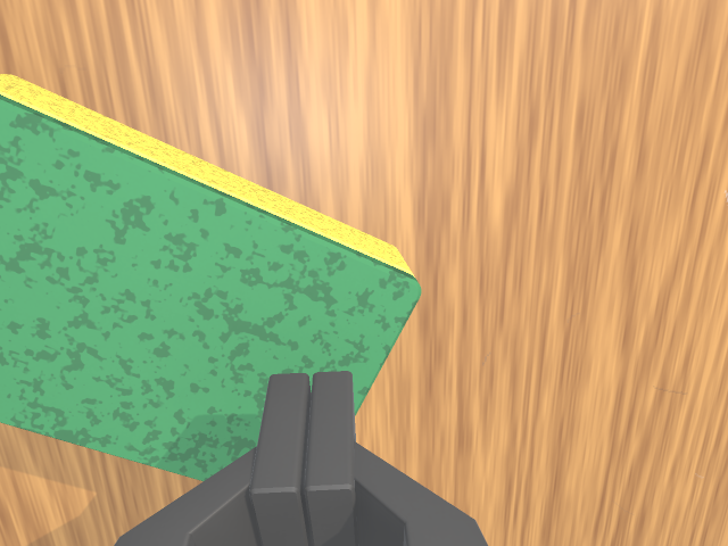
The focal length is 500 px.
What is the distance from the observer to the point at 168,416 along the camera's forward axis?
0.12 metres

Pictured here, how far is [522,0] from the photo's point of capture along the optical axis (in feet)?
0.43

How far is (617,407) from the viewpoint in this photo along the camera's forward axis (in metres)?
0.18

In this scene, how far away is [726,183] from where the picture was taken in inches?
6.16

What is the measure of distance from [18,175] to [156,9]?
5.3cm

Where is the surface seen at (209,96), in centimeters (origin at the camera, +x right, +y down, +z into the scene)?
(-4.0, -4.6, 13.1)

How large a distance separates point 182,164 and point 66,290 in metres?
0.04

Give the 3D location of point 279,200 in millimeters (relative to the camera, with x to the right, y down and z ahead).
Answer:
(-22, -19, 132)

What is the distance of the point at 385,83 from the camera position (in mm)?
135

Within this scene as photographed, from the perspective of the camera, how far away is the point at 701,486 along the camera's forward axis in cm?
19.8

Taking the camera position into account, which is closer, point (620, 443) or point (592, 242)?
point (592, 242)

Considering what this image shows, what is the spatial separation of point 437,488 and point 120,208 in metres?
0.14

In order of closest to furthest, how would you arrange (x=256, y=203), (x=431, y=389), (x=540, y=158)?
(x=256, y=203) < (x=540, y=158) < (x=431, y=389)

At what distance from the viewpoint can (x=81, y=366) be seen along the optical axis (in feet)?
0.39

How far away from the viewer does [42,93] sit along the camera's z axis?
0.390 ft

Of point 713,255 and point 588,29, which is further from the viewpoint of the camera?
point 713,255

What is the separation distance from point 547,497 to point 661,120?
0.453 feet
